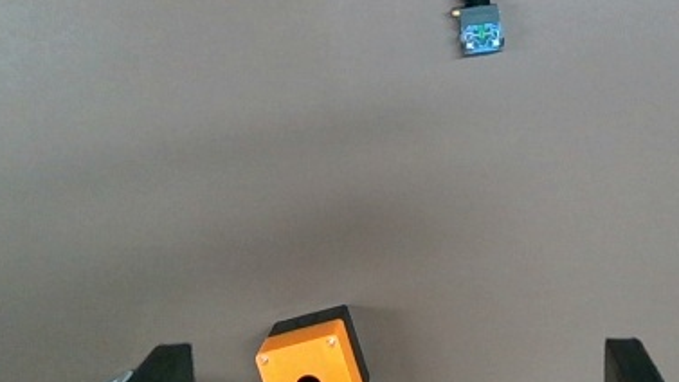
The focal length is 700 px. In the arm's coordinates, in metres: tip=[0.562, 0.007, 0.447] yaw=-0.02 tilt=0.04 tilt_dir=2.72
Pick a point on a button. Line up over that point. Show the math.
Button: pixel (478, 8)
Where the gripper would land: (446, 115)
Gap right in the image ≈ 0.028 m
Gap up in the image ≈ 0.093 m
Image right, in the arm's axes = (cos(yaw), sin(yaw)) = (cos(-0.02), sin(-0.02)) = (1.000, -0.020)
Image up, in the arm's axes = (-sin(yaw), cos(yaw)) = (0.020, 1.000)
Move = gap right × image right + gap up × image up = 0.028 × (1.000, -0.020) + 0.093 × (0.020, 1.000) = (0.030, 0.092) m
New position = tip + move = (0.562, 0.007) + (0.030, 0.092) = (0.592, 0.099) m
Distance to move = √(0.030² + 0.092²) = 0.097 m
Lined up before moving (within 0.02 m)? 0.097 ≥ 0.02, so no
